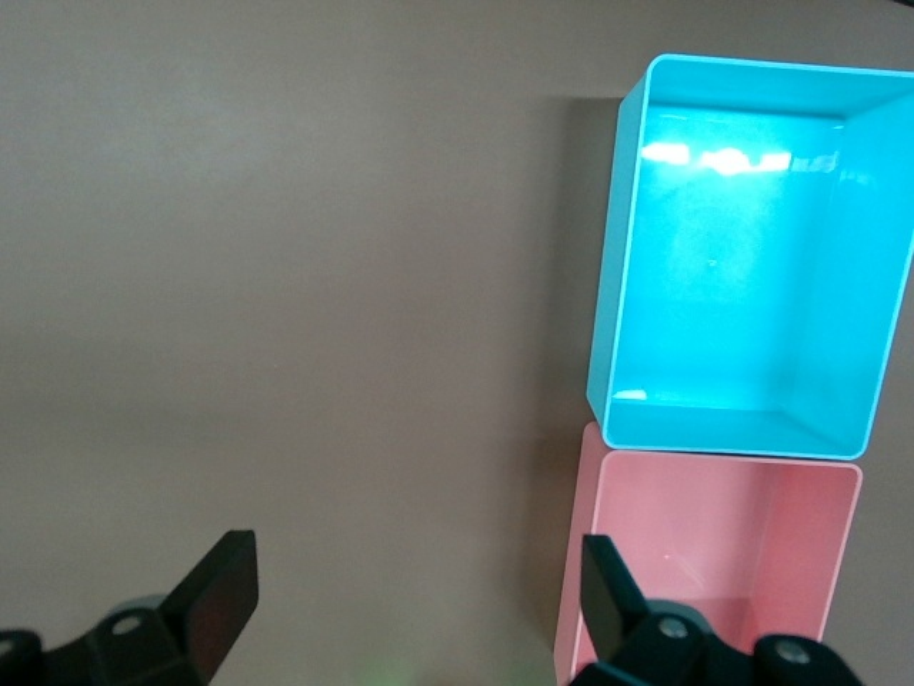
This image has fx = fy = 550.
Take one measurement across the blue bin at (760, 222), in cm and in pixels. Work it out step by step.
Real size ≈ 32.6 cm
Edges: (738, 452), (771, 63)
Size in pixels = sqrt((771 - 738)^2 + (452 - 63)^2) = 390 px
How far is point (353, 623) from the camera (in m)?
0.64
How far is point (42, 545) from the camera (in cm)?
60.9
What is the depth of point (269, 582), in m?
0.62
